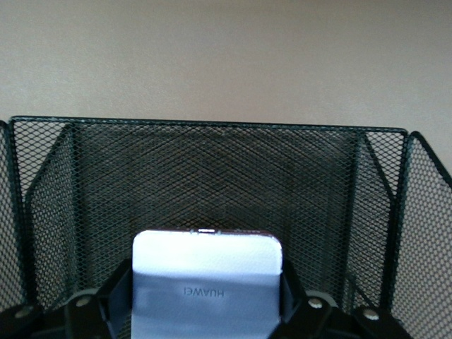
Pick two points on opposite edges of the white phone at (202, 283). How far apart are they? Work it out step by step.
True size ≈ 6.9 cm
Endpoints: (133, 283), (279, 283)
Size in pixels = 279 − 133 = 146 px
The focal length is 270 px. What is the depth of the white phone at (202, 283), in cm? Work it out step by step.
Distance = focal length × true size ÷ size in pixels = 270 × 6.9 ÷ 146 = 12.8 cm
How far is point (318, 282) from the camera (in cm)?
25.2
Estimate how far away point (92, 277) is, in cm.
23.6
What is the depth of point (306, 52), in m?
0.226
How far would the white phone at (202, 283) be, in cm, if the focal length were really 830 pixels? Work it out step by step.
Distance = focal length × true size ÷ size in pixels = 830 × 6.9 ÷ 146 = 39.2 cm
